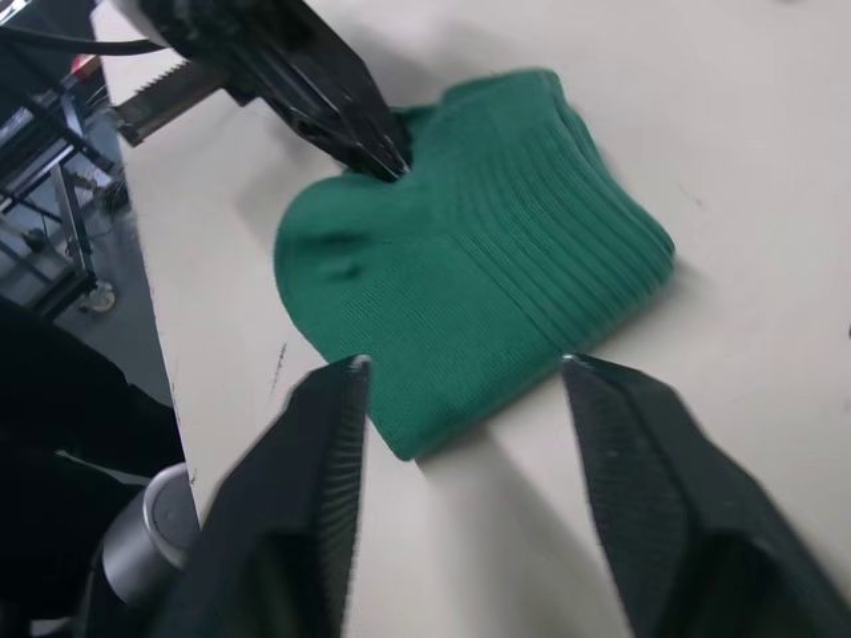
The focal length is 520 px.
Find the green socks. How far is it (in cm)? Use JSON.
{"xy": [464, 251], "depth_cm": 15.0}
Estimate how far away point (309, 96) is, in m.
0.171
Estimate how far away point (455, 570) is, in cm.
11.4
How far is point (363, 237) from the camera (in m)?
0.163
